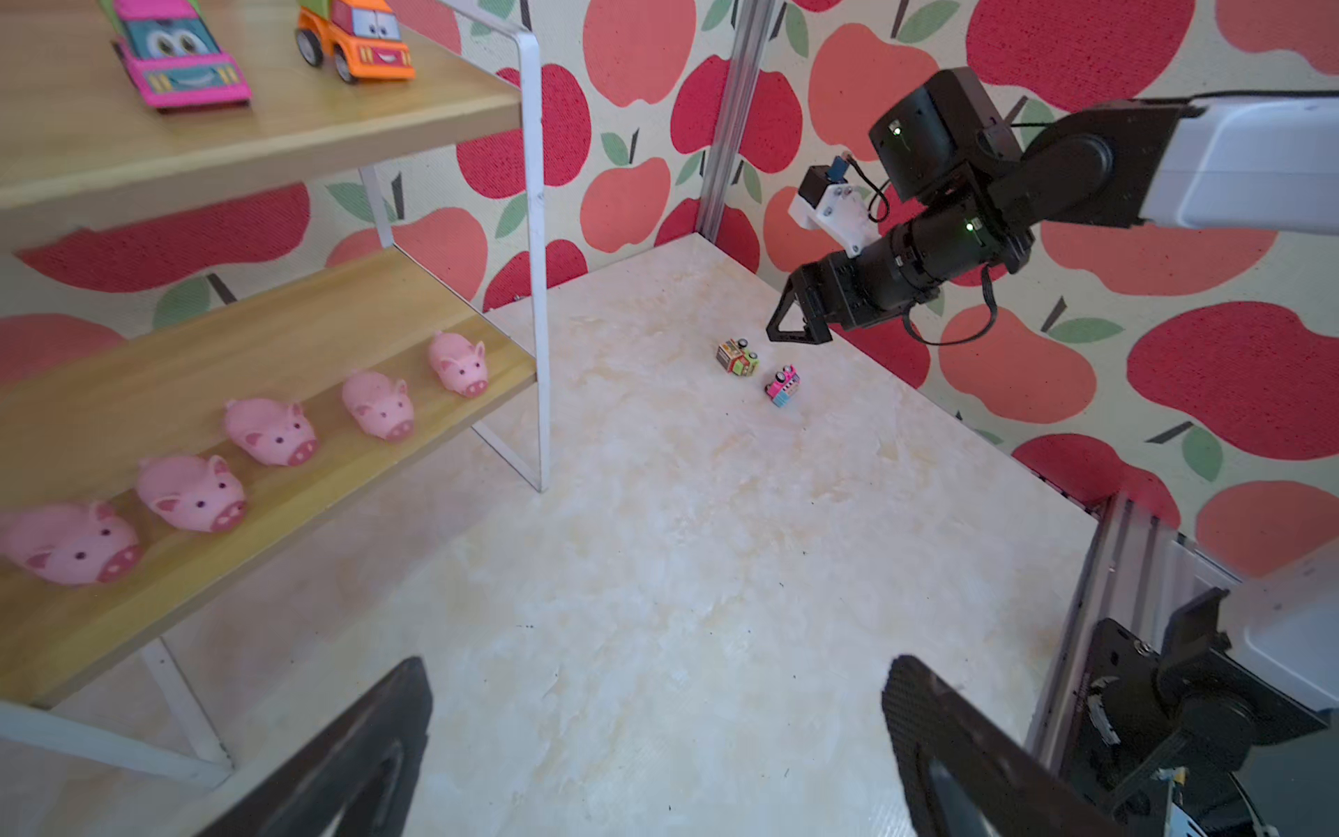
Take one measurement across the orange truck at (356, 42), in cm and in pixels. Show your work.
True size ≈ 4.5 cm
Opposite edges: (297, 42), (402, 42)
Apparent size = 402 − 297 = 105 px
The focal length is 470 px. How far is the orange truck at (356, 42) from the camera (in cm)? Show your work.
Distance from the camera = focal length × true size / apparent size = 470 × 4.5 / 105 = 20.1 cm
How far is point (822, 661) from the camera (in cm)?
41.9
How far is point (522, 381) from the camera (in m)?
0.348
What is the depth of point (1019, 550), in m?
0.533
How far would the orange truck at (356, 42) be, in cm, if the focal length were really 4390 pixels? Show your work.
Distance from the camera = focal length × true size / apparent size = 4390 × 4.5 / 105 = 188.1 cm
